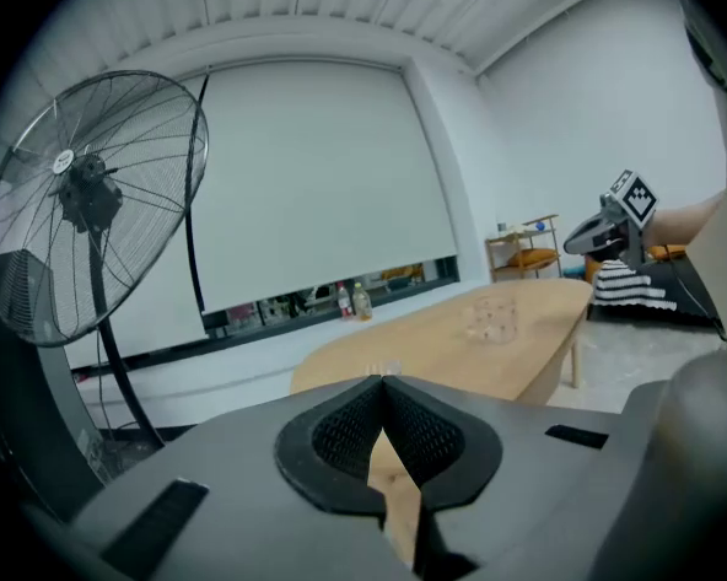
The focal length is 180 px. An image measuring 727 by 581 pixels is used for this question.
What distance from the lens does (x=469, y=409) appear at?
0.221ft

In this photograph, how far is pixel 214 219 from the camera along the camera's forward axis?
2.732ft

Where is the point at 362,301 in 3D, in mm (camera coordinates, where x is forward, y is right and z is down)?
(944, -4, 57)

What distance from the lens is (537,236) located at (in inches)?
51.03

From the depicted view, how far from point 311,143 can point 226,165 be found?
532 millimetres

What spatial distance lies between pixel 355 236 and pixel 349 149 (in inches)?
23.99

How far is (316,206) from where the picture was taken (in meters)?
1.003

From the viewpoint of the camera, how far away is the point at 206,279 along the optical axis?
2.752ft

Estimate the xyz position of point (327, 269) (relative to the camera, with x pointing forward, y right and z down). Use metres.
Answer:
(1.040, -0.206, -0.118)

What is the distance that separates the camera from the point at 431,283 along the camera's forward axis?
141.2cm

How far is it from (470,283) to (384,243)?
73.1 centimetres

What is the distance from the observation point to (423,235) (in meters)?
1.229

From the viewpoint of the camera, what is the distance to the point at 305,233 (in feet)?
3.262

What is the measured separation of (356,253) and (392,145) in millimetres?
875

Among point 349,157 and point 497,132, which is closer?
point 349,157

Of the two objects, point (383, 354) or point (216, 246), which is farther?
point (216, 246)

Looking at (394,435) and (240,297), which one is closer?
(394,435)
